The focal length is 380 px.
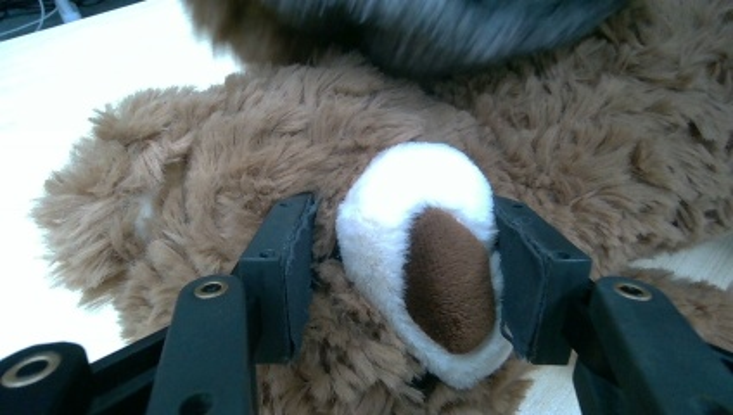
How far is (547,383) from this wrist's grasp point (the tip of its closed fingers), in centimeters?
9.3

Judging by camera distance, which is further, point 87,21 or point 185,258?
point 87,21

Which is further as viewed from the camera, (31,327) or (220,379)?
(31,327)

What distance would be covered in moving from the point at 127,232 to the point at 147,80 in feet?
0.728

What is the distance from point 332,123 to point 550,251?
0.060m

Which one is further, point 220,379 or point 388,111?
point 388,111

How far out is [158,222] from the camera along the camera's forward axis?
3.62 inches

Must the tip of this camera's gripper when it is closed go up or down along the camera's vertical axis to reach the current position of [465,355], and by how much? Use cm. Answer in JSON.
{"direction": "down", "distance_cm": 2.5}

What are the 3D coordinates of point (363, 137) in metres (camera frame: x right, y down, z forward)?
(-0.001, -0.018, 0.097)

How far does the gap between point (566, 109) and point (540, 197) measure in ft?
0.095

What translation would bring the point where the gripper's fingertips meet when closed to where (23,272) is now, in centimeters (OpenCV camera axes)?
(-17.0, 2.3, 6.1)

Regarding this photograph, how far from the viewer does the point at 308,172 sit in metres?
0.095

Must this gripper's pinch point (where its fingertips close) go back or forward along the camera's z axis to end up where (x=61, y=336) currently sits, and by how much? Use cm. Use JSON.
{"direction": "forward", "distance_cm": 4.3}

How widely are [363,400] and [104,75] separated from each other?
0.301 metres

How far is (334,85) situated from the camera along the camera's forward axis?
0.103 m

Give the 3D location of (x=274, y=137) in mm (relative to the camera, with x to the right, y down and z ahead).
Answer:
(-24, -18, 97)

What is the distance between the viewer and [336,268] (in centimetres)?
9.0

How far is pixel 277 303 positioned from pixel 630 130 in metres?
0.109

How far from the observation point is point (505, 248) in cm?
8.1

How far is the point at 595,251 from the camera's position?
0.345 feet

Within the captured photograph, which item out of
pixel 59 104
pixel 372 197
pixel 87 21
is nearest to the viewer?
pixel 372 197

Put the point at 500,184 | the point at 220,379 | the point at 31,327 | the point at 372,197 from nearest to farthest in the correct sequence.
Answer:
the point at 220,379 → the point at 372,197 → the point at 500,184 → the point at 31,327

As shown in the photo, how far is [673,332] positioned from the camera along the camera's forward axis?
0.053 m

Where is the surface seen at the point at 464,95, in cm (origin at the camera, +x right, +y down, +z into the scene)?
(2.9, -3.3, 11.0)

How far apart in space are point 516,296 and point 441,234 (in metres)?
0.019

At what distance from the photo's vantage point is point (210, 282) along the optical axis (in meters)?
0.063

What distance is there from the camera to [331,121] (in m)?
0.099
